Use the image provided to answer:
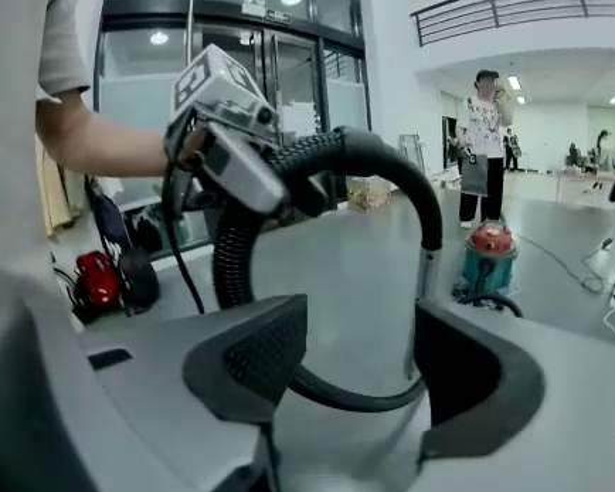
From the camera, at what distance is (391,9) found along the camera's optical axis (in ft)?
7.086

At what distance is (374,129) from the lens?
3.073m

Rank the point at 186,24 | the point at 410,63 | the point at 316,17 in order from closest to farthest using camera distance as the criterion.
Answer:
the point at 186,24
the point at 316,17
the point at 410,63

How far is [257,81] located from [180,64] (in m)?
0.868

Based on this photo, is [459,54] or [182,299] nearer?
[182,299]

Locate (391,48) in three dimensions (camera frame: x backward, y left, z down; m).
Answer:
(-2.474, -1.301, -3.309)

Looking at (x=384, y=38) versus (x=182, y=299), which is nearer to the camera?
(x=182, y=299)

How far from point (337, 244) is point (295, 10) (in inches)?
126.28

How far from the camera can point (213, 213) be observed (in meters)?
2.327

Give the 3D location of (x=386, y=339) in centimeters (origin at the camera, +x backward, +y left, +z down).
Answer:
(-110.8, -39.9, 52.2)

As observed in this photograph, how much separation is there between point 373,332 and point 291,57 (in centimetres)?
305.7

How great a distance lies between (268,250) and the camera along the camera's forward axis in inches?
91.83

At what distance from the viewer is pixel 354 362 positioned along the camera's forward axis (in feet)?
3.401

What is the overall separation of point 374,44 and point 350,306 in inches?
146.99

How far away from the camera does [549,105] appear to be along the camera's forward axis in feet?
10.509

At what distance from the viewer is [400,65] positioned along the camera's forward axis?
268.6 cm

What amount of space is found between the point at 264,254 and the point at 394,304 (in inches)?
54.75

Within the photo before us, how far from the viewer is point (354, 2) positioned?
215.4cm

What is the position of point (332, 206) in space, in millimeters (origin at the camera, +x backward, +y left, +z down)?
(-3192, -362, -590)

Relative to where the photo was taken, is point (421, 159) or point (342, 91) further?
point (421, 159)

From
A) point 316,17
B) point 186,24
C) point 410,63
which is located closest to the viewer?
point 186,24

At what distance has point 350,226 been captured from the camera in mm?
2617

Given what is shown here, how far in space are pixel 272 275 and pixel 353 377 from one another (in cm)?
110.5
